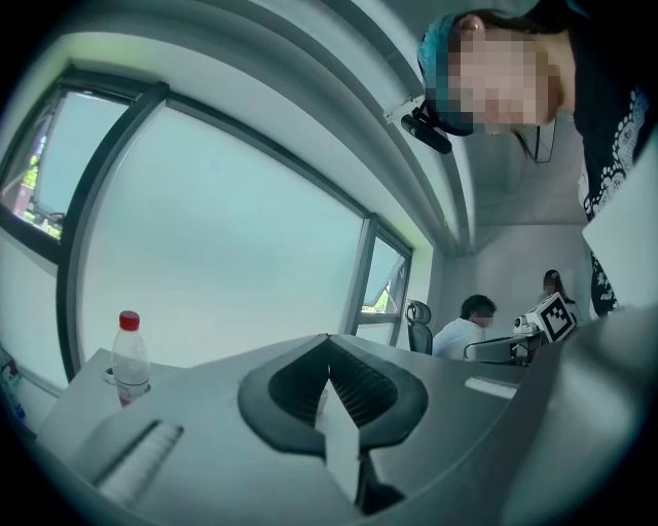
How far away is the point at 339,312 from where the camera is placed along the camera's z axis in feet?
3.929

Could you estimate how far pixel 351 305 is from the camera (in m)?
1.187

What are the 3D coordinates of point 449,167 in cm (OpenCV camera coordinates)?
(89.0, -68.7, 88.2)

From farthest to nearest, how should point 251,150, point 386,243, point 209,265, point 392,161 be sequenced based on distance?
point 386,243 → point 392,161 → point 251,150 → point 209,265

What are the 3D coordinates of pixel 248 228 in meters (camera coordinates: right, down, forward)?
(-0.421, -0.165, 0.743)

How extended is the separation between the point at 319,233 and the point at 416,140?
0.843 metres

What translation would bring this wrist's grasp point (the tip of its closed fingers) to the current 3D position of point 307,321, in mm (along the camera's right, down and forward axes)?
(-155, 356, 890)

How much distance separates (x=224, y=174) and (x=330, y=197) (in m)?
0.715

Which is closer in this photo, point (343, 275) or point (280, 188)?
point (280, 188)

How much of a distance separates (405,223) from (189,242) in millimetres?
1523

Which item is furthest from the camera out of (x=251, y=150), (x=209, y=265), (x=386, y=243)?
(x=386, y=243)

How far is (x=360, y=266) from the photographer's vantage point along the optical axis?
1241 millimetres

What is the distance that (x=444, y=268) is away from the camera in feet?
7.406

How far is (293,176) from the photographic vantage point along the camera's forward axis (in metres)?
0.902

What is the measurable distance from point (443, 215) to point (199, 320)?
2.028 m

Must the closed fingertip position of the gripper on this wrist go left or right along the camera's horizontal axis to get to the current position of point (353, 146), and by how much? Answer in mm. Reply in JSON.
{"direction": "right", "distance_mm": 115}

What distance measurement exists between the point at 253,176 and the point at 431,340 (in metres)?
1.418

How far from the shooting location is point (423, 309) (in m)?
0.949

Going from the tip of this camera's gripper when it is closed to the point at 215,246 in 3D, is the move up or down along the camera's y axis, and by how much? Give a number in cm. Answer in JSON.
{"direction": "up", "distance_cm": 12.1}

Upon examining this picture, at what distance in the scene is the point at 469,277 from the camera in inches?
76.20

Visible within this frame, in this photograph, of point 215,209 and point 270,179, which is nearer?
point 215,209

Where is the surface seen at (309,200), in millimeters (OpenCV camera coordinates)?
(-132, -397, 990)

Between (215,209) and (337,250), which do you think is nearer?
(215,209)

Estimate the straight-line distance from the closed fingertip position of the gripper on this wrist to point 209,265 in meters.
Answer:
0.766

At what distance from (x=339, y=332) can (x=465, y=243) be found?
6.571ft

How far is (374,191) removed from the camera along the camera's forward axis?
0.991 meters

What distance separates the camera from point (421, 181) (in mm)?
1033
